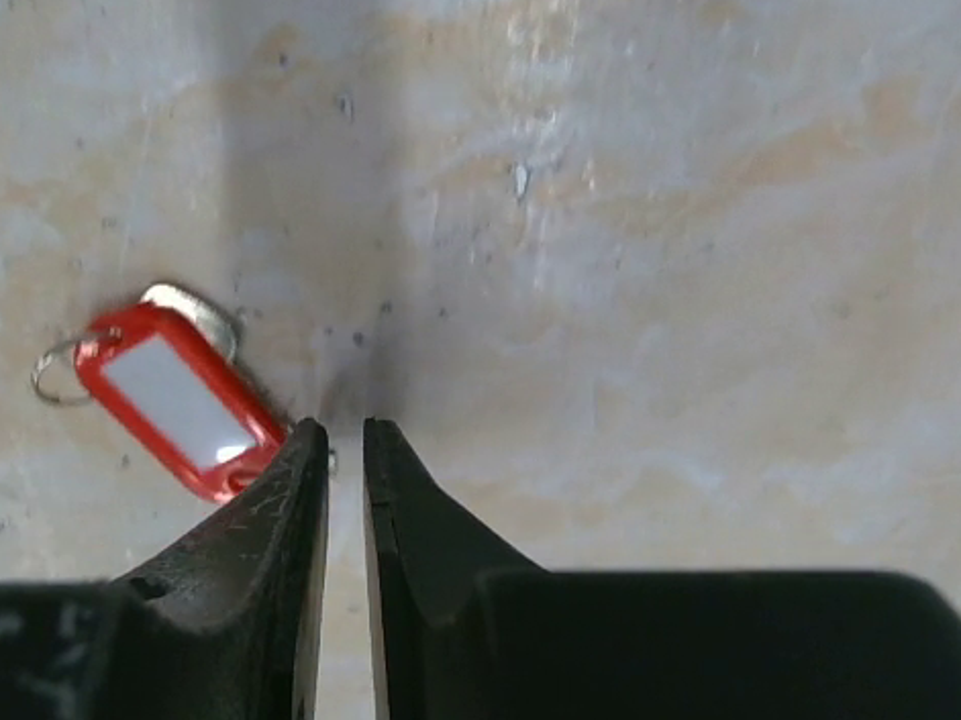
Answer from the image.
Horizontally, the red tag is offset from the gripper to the left.
